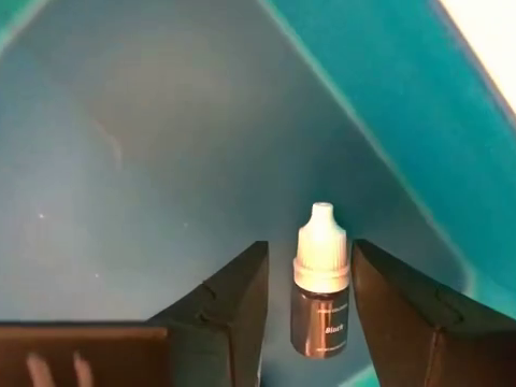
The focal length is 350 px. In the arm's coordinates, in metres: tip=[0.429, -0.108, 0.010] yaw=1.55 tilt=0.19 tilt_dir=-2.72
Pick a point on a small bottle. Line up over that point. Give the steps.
Small bottle: at (319, 295)
Spot straight below the gripper: (313, 257)
Gap right in the image ~ 0.002 m
Gap up in the image ~ -0.008 m
Image right, in the arm's axes = (cos(yaw), sin(yaw)) = (cos(1.55), sin(1.55)) = (0.021, 1.000)
Image up, in the arm's axes = (-sin(yaw), cos(yaw)) = (-1.000, 0.021)
Move = gap right * image right + gap up * image up = 0.002 * (0.021, 1.000) + (-0.008) * (-1.000, 0.021) = (0.008, 0.002) m
New position = tip + move = (0.429, -0.108) + (0.008, 0.002) = (0.437, -0.106) m
Length of the move = sqrt(0.008**2 + 0.002**2) = 0.008 m
Lined up to begin with (within 0.02 m)? 0.008 < 0.02, so yes
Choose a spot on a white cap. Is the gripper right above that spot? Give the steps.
White cap: at (319, 262)
Spot straight below the gripper: (313, 257)
Gap right in the image ~ 0.002 m
Gap up in the image ~ 0.001 m
Image right, in the arm's axes = (cos(yaw), sin(yaw)) = (cos(1.55), sin(1.55)) = (0.021, 1.000)
Image up, in the arm's axes = (-sin(yaw), cos(yaw)) = (-1.000, 0.021)
Move = gap right * image right + gap up * image up = 0.002 * (0.021, 1.000) + 0.001 * (-1.000, 0.021) = (-0.001, 0.002) m
New position = tip + move = (0.429, -0.108) + (-0.001, 0.002) = (0.428, -0.106) m
Length of the move = sqrt((-0.001)**2 + 0.002**2) = 0.002 m
Lined up (within 0.02 m)? 0.002 < 0.02, so yes
